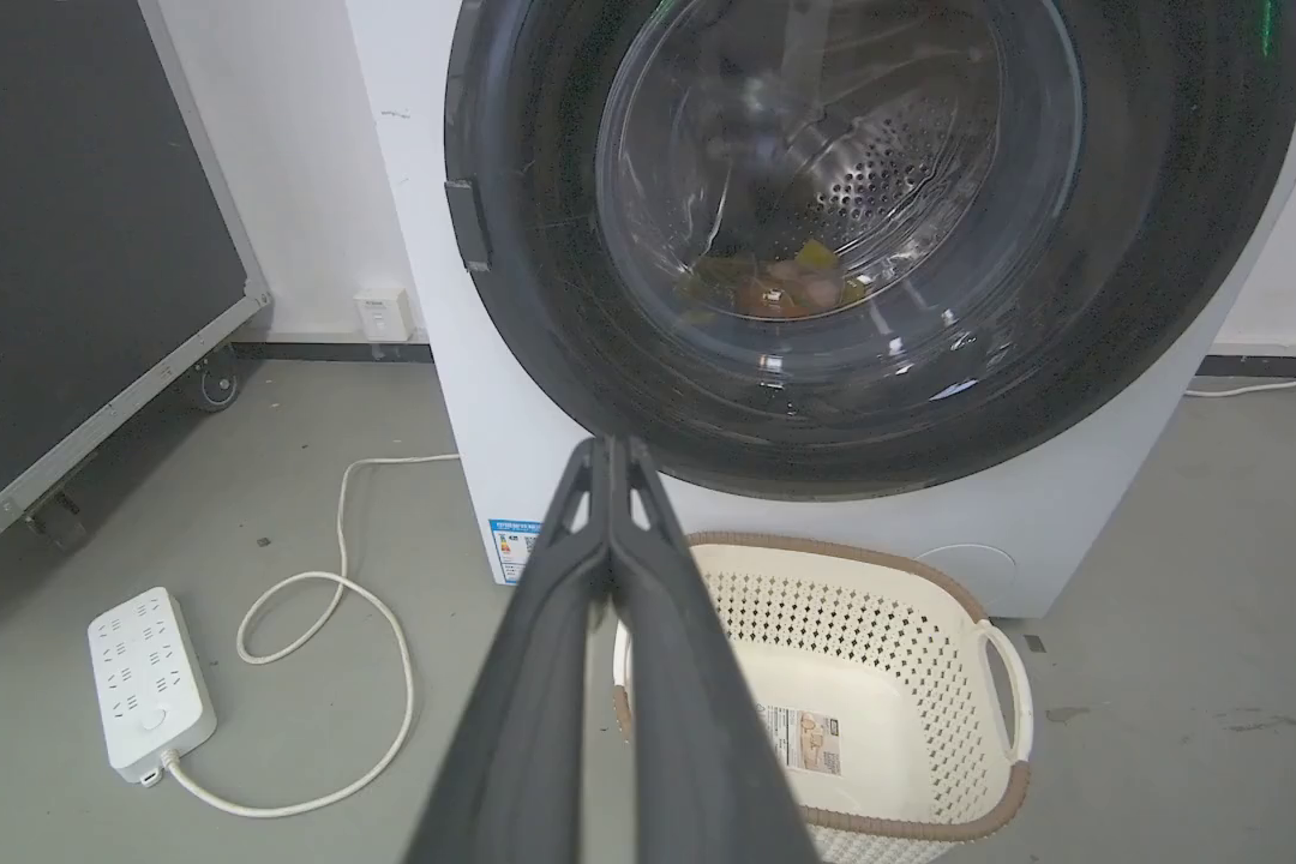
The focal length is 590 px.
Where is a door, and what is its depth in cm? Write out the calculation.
Position in the image: (1174, 241)
Endpoints: (460, 250), (1242, 250)
Size in pixels = 1242 − 460 = 782 px
Real size ≈ 49.5 cm
Distance = focal length × real size ÷ size in pixels = 590 × 49.5 ÷ 782 = 37.3 cm
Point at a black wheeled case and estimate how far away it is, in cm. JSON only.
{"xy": [35, 216], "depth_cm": 70.8}
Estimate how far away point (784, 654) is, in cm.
63.5
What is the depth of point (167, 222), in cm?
92.1
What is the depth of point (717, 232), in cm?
45.8
